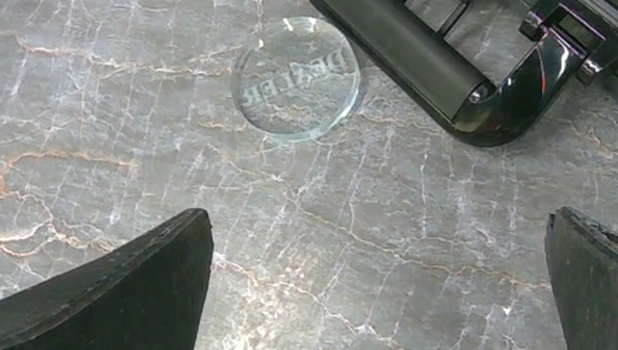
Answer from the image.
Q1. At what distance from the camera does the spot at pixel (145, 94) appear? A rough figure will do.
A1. 297 mm

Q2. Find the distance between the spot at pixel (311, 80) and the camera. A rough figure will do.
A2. 270 mm

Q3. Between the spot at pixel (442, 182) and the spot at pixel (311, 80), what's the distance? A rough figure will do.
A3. 74 mm

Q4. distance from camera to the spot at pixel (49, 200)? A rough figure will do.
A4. 294 mm

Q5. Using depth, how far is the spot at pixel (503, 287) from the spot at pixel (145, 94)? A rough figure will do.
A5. 184 mm

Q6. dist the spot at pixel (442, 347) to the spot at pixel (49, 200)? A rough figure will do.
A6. 188 mm

